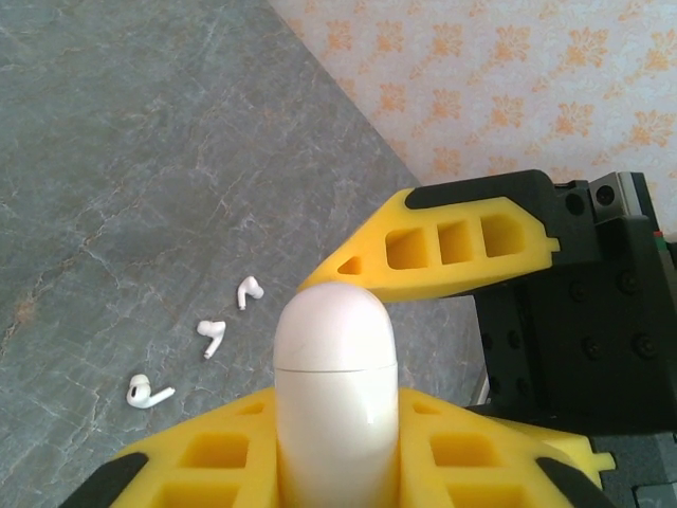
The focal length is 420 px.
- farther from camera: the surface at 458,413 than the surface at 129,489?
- Yes.
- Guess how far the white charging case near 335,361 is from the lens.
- 6.3 cm.
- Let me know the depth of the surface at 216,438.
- 6.8 cm.
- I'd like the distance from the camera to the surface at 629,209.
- 11.6 cm.
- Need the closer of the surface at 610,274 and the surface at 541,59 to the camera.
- The surface at 610,274.
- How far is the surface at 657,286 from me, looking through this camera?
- 10.2 cm.
